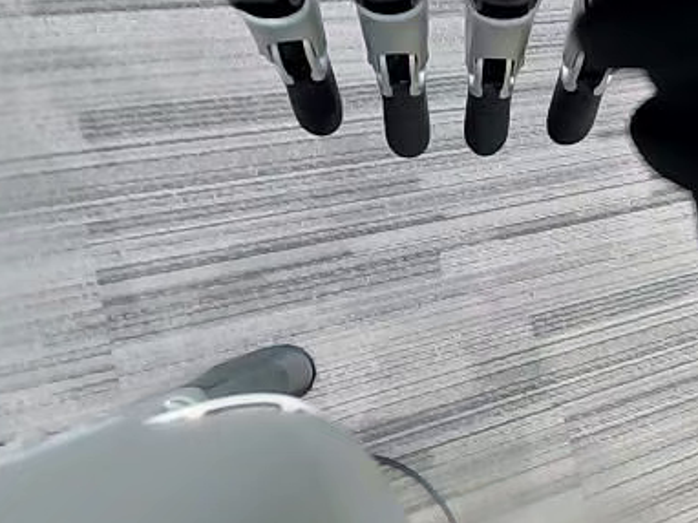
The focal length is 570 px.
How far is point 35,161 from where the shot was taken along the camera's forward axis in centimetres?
59.5

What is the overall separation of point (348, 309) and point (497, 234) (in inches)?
7.37

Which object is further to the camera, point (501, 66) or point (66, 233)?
point (66, 233)

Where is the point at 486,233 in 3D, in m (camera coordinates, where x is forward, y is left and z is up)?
(0.627, -0.155, 0.032)

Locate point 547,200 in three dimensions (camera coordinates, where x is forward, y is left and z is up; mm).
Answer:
(638, -231, 72)

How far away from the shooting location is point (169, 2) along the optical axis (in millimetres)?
609

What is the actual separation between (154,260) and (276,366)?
157 millimetres

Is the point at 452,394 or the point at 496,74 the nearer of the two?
the point at 496,74

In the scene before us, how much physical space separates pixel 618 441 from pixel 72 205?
63.9 centimetres

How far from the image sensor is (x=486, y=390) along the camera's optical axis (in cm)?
62.5

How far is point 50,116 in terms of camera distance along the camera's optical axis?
59.8cm

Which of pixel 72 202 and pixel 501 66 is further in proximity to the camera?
pixel 72 202

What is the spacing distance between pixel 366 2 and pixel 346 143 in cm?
48.5

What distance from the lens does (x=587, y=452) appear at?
641 mm

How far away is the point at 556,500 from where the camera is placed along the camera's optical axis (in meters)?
0.635

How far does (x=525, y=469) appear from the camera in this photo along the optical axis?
630mm

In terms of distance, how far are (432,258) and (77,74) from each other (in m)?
0.391

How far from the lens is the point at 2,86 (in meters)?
0.597

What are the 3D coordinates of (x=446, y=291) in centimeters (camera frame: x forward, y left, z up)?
(62.0, -10.8, -3.3)

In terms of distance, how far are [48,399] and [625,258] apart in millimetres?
622

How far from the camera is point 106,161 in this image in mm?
598
